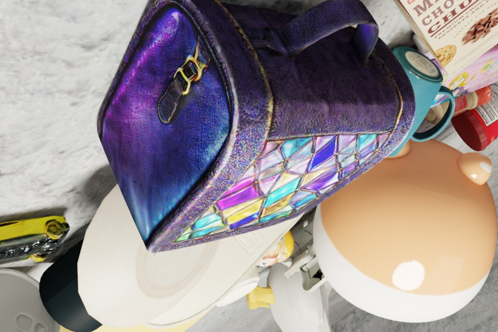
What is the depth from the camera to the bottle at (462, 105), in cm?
81.2
